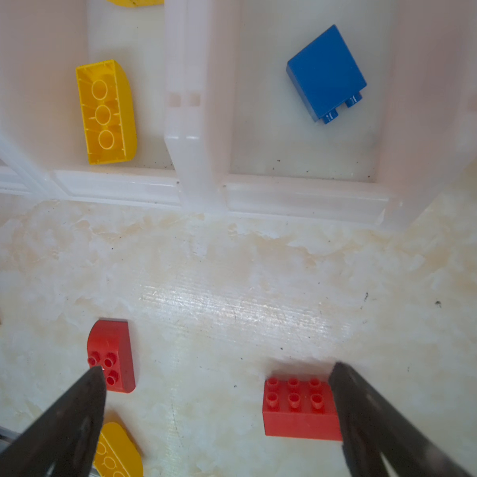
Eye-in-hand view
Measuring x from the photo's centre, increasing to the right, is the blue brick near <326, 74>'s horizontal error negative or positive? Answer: positive
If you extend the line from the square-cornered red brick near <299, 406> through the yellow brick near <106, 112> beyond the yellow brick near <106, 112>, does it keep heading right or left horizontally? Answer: left
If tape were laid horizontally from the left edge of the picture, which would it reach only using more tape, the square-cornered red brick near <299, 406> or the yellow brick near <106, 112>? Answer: the square-cornered red brick
